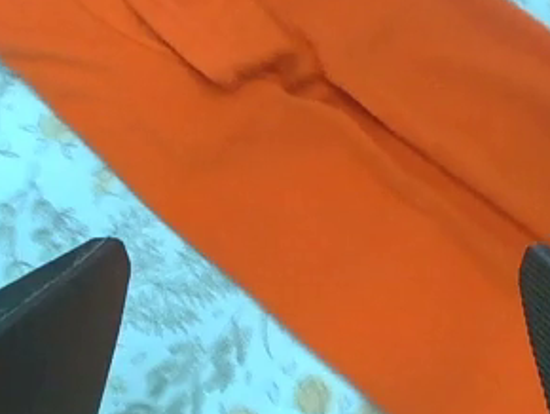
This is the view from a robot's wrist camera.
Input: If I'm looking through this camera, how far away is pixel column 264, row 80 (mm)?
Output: The depth is 403 millimetres.
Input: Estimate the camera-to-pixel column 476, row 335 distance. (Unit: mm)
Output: Maybe 368 millimetres.
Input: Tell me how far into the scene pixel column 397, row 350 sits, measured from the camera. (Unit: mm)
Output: About 372 millimetres from the camera.
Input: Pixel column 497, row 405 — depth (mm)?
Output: 360 millimetres.
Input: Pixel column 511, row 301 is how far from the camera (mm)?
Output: 374 millimetres from the camera.
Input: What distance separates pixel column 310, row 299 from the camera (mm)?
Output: Roughly 388 millimetres from the viewpoint.
